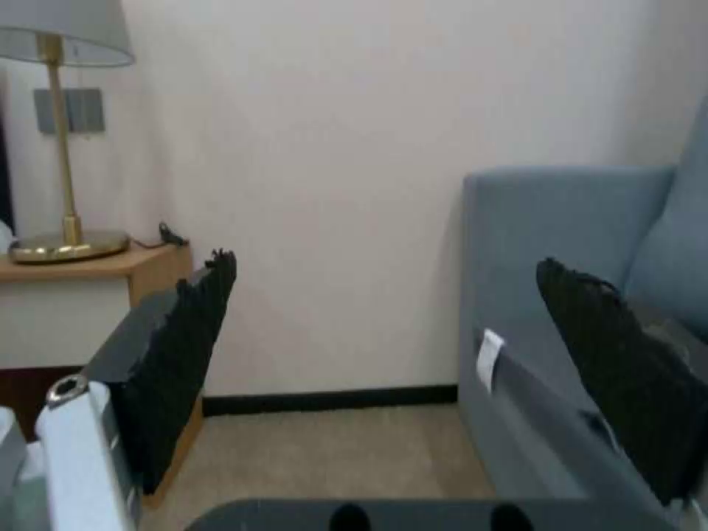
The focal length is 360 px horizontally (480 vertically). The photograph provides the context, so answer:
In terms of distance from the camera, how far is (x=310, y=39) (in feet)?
3.354

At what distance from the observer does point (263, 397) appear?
115.2 cm

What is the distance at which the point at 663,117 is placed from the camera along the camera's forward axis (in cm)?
109.4

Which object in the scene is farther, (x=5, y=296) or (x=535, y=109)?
(x=535, y=109)

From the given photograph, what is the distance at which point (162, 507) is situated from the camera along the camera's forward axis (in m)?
0.836

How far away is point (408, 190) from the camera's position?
109.2cm

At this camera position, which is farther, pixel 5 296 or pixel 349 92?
pixel 349 92

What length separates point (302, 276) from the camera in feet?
3.647

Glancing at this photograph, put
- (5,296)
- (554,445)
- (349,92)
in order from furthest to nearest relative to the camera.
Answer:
(349,92) > (5,296) > (554,445)

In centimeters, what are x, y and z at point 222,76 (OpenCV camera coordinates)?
(-38.1, -40.9, 102.4)

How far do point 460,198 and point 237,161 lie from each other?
67.9cm

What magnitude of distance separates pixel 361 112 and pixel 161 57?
580 mm

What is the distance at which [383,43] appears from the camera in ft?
3.388

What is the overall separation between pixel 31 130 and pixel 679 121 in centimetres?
192.1

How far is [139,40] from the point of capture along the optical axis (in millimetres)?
999

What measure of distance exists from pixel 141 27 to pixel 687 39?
5.233 ft

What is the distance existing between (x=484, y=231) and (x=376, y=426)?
537 millimetres

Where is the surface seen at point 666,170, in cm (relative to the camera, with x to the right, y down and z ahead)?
(82.8, -19.0, 94.4)

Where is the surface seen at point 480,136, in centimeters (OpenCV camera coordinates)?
(37.9, -29.4, 107.8)

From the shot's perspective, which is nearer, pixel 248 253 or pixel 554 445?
pixel 554 445

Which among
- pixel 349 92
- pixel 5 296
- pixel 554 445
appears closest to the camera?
pixel 554 445

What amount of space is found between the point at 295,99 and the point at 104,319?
25.35 inches

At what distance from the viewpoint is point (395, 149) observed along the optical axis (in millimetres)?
1074
